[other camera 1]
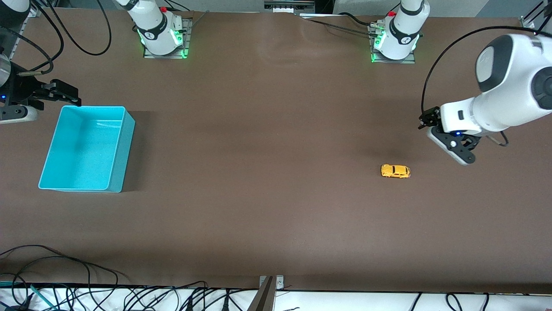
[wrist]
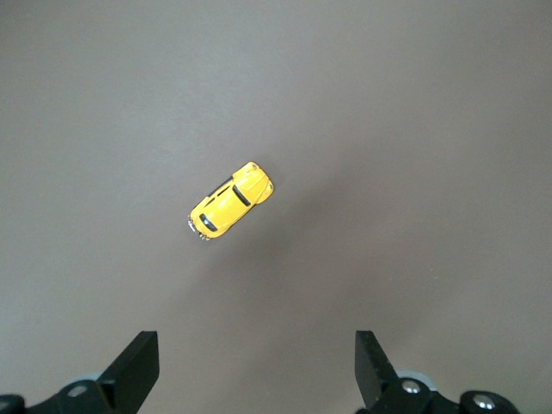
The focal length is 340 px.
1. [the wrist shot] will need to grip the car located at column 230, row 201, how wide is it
About 4.6 cm.
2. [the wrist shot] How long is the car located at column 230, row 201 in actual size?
About 11.1 cm.
